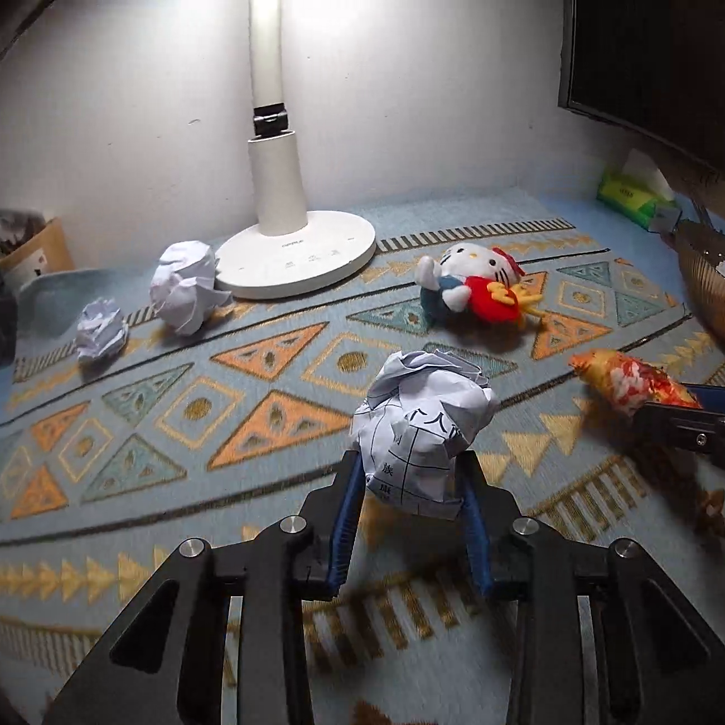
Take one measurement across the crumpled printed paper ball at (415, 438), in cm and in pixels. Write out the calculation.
Actual size ~ 5.4 cm
Edges: (392, 505), (446, 352)
Size in the image = sqrt((446 - 392)**2 + (505 - 352)**2) = 162 px
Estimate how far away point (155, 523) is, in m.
0.12
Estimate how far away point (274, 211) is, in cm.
27.9
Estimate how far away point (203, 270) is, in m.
0.20
